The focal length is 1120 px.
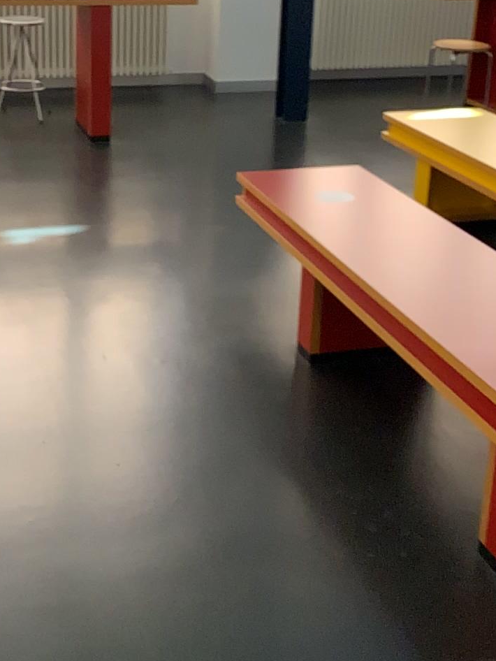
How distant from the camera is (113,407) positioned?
3332 mm

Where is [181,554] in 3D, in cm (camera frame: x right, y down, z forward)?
(-16, 52, 271)

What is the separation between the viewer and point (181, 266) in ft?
14.4

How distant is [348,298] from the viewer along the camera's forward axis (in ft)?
10.4

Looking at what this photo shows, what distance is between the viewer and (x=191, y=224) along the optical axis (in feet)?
15.9

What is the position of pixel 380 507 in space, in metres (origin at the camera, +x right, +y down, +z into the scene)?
(0.33, 0.45, 2.94)

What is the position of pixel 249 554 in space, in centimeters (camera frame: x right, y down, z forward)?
(0, 53, 273)

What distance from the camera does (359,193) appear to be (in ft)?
12.7

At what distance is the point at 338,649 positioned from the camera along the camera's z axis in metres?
2.45

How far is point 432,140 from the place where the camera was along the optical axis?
4.75 meters

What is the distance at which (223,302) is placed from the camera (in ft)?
13.5

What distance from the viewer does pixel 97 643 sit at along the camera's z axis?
7.87ft
